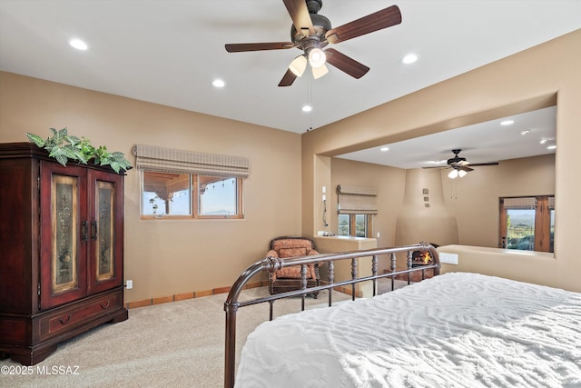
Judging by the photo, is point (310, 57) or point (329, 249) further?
point (329, 249)

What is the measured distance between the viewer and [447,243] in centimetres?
741

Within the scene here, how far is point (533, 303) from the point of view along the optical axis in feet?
5.09

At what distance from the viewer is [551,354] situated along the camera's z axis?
1001mm

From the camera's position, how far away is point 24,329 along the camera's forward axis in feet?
8.18

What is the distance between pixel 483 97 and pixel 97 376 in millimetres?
4410

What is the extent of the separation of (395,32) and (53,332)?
4159mm

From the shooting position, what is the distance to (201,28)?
7.86ft

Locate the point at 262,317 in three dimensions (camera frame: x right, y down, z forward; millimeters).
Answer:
(-348, 1553, 3512)

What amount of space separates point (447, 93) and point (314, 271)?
3011mm

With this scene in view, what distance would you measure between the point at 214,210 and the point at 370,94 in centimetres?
299

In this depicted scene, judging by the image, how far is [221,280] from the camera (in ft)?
15.0

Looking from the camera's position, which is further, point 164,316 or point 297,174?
point 297,174

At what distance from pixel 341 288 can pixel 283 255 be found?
3.70ft

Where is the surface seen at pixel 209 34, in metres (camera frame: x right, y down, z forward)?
(-0.72, -1.41, 2.47)

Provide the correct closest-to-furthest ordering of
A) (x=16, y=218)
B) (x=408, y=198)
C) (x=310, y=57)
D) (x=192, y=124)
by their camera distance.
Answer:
(x=310, y=57)
(x=16, y=218)
(x=192, y=124)
(x=408, y=198)

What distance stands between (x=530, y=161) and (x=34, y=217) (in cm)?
883

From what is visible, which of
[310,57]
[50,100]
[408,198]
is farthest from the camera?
[408,198]

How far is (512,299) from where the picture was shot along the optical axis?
161 cm

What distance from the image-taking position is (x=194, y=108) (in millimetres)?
4281

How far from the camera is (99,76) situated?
326 cm

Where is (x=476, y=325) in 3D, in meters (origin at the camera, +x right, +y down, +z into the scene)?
(0.81, 0.57, 1.21)

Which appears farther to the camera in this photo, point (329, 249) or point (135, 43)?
point (329, 249)
